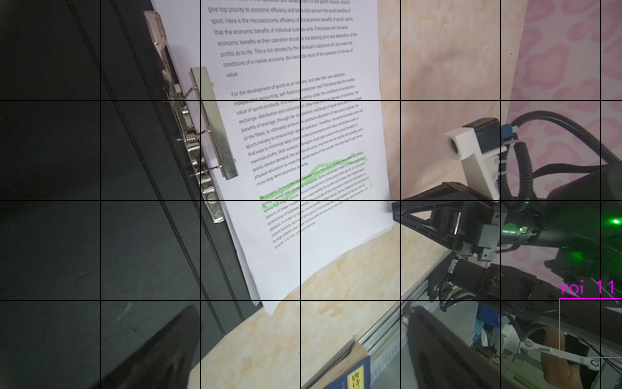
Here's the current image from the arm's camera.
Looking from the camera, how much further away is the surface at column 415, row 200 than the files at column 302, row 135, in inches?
Estimated 3.1 inches.
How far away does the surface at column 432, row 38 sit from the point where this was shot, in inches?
Roughly 12.2 inches from the viewpoint.
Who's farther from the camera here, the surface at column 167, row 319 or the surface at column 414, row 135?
The surface at column 414, row 135 is more distant.
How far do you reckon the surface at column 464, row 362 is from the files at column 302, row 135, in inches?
About 7.4 inches, straight-line.
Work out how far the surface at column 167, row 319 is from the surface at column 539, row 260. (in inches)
I get 37.5 inches.
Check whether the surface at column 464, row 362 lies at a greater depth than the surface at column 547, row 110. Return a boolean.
false
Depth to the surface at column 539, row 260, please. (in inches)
It's roughly 25.7 inches from the lens.
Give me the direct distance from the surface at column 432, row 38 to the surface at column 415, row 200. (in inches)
The distance is about 8.6 inches.
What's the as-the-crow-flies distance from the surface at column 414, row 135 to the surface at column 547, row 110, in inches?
Straight line: 20.4 inches.
